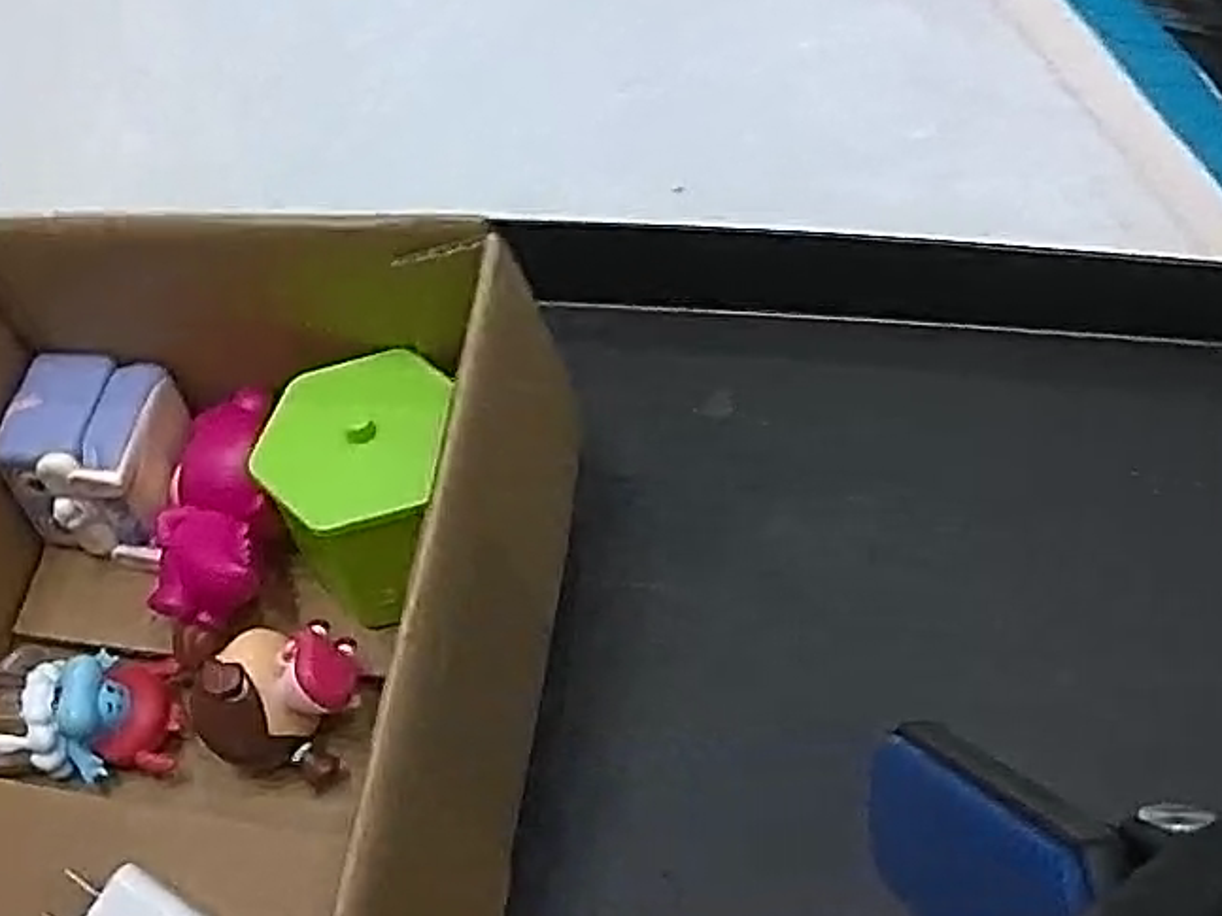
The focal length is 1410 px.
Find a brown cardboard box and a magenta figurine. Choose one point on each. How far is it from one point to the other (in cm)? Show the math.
Brown cardboard box: at (371, 888), depth ≈ 23.8 cm
Magenta figurine: at (212, 520), depth ≈ 35.9 cm
Gap in the image plane ≈ 7.1 cm
Depth gap = 35.9 − 23.8 = 12.1 cm
Distance = √(gap in the image plane² + depth gap²) = √(7.1² + 12.1²) = 14.0 cm
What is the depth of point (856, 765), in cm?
32.3
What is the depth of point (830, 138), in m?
0.442
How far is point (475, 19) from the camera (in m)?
0.516
